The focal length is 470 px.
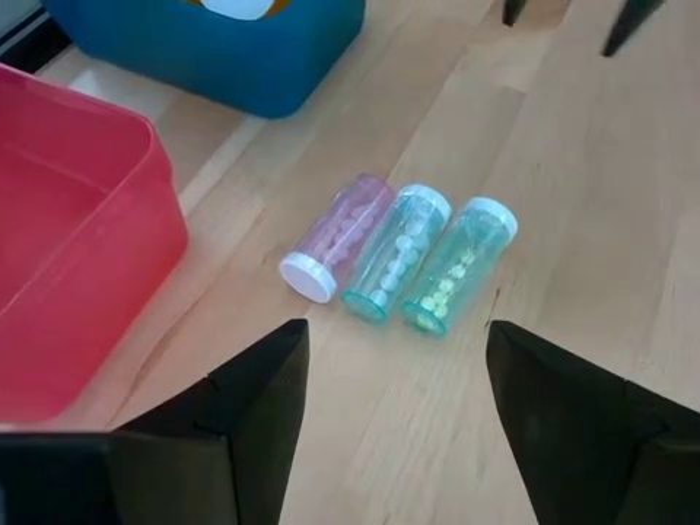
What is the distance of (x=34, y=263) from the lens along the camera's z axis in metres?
0.23

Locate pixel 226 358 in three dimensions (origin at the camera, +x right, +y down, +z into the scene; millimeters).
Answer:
(-54, 42, 207)

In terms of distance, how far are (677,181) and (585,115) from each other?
0.204ft

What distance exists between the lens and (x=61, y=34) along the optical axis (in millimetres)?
315

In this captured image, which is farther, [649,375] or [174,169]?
[174,169]

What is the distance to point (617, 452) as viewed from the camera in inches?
2.42

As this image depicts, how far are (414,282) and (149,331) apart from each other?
12.2cm

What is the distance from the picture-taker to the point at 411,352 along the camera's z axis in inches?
8.10

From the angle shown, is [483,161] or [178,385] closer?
[178,385]

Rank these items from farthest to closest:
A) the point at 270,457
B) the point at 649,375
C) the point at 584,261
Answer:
the point at 584,261, the point at 649,375, the point at 270,457

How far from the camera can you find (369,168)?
25.9 centimetres

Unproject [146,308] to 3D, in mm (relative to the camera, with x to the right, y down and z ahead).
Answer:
(-95, 22, 220)

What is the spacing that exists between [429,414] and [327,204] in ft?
0.38

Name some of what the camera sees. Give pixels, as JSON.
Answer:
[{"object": "red bin", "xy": [15, 277]}]

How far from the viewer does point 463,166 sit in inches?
10.15

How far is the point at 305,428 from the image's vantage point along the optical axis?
19.1 centimetres

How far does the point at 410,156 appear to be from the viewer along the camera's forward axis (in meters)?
0.26

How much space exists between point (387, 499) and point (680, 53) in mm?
324
